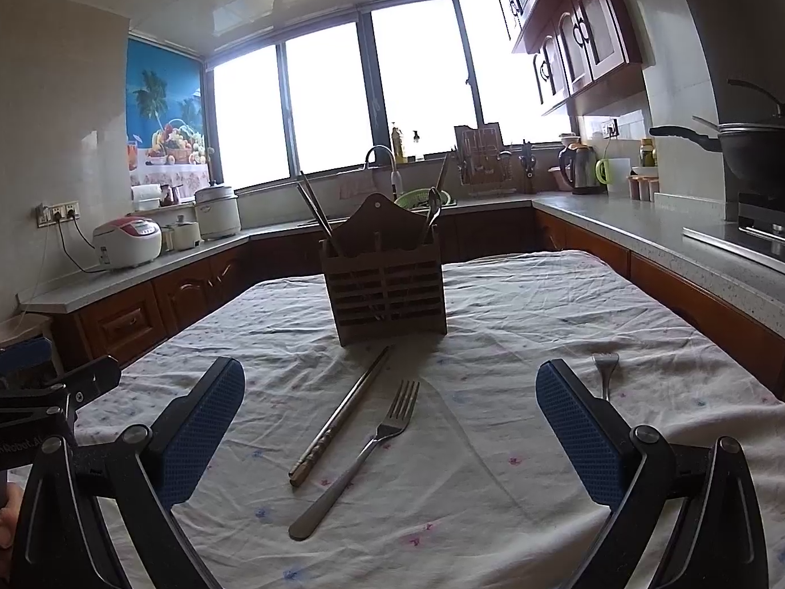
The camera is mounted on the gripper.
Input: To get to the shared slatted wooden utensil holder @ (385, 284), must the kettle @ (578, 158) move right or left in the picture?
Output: left
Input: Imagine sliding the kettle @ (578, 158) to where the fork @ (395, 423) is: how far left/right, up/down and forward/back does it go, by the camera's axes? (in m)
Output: 0.890 left, 0.607 down, 1.158 back
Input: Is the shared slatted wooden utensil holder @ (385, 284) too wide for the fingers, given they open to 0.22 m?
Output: No
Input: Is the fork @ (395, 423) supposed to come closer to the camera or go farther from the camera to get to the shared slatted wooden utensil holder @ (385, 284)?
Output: farther
